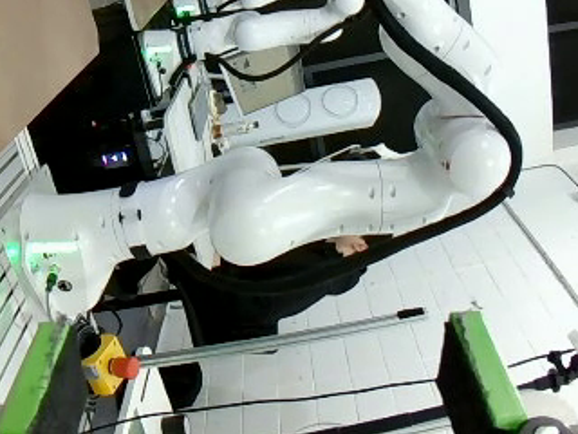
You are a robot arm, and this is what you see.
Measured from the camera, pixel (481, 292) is 3.77 m away.
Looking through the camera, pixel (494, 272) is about 3.89 m away.
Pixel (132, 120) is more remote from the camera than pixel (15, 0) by 1.36 m.
